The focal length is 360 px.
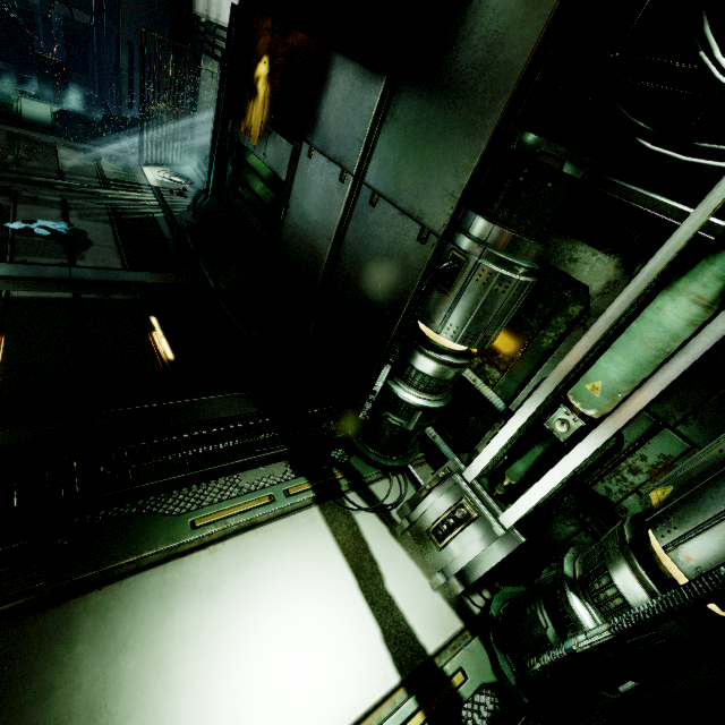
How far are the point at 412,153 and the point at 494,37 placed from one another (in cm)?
114

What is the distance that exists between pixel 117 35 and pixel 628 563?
18202 mm

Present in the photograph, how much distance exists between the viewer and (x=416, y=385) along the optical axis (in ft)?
10.6

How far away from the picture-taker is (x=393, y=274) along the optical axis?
14.2 ft

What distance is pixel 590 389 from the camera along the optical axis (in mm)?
2355

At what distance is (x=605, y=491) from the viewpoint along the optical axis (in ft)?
9.12

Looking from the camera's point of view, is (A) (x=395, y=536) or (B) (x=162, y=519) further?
(A) (x=395, y=536)

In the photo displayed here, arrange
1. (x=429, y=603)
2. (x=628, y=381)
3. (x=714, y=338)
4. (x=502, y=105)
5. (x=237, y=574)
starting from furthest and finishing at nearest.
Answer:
(x=502, y=105)
(x=429, y=603)
(x=237, y=574)
(x=628, y=381)
(x=714, y=338)

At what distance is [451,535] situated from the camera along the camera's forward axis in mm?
2922

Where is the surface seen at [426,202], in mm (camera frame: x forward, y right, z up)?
(3863, 682, 1708)

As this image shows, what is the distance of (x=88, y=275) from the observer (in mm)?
5516

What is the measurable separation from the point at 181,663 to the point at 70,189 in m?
8.96

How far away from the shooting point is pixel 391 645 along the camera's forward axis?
2.56m

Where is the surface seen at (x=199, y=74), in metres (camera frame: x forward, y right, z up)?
(10.05, -4.51, 8.00)

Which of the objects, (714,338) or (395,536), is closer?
(714,338)

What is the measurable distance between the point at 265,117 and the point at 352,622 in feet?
24.2

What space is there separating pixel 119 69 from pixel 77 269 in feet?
34.8

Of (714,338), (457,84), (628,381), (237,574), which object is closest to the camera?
(714,338)

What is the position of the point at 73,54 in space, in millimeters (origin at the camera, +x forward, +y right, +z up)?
(13266, -10592, 11255)

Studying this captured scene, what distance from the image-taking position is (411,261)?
409 cm

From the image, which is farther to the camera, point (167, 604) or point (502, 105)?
point (502, 105)

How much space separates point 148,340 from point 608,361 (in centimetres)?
468

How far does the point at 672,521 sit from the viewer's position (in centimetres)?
183
